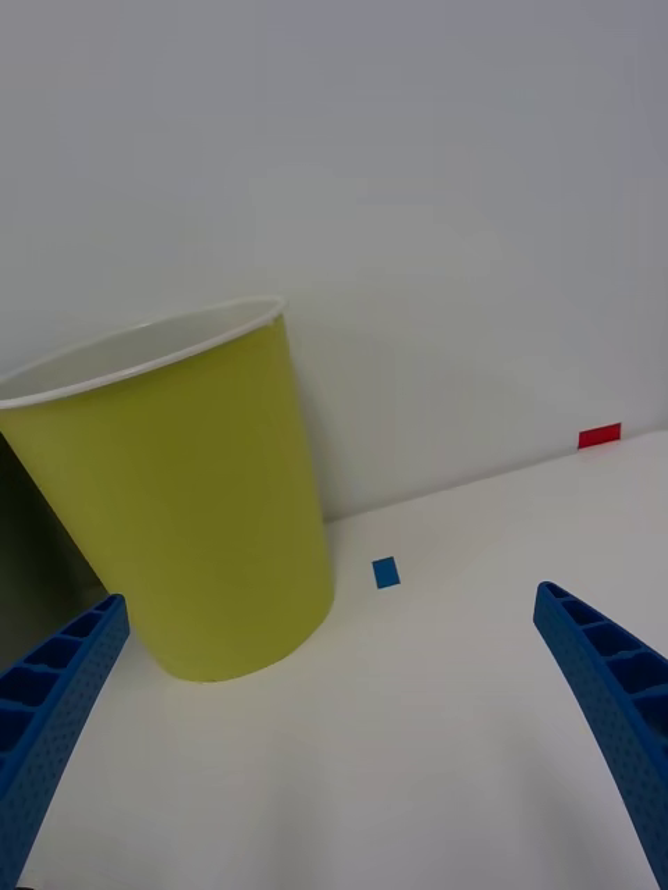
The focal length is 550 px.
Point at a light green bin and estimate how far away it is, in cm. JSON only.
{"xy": [196, 515], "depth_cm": 32.6}
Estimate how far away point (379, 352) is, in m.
0.48
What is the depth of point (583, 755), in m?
0.27
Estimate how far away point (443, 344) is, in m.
0.49
